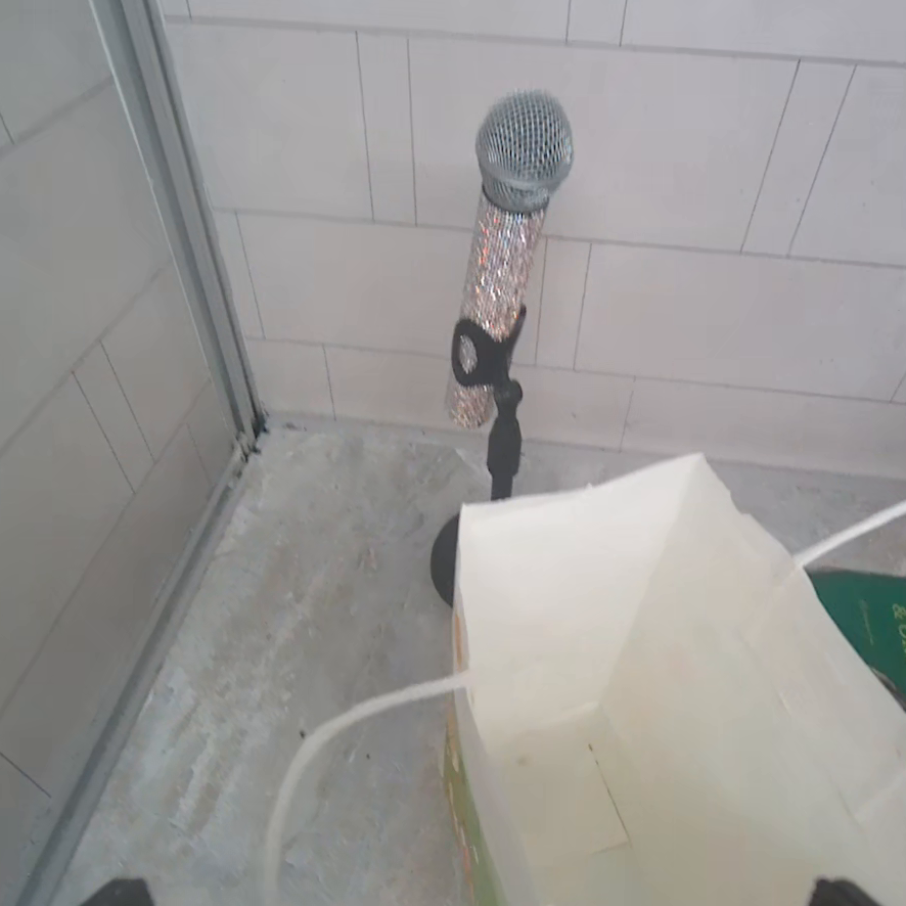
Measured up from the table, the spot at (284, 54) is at 0.290 m.
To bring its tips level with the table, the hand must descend 0.359 m.
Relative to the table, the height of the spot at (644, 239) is 0.176 m.
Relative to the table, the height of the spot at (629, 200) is 0.204 m.
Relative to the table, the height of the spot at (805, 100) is 0.283 m.
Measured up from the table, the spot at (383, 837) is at 0.000 m.
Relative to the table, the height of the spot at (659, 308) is 0.119 m.
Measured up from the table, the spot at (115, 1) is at 0.338 m.
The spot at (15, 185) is 0.282 m above the table.
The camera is 0.463 m above the table.
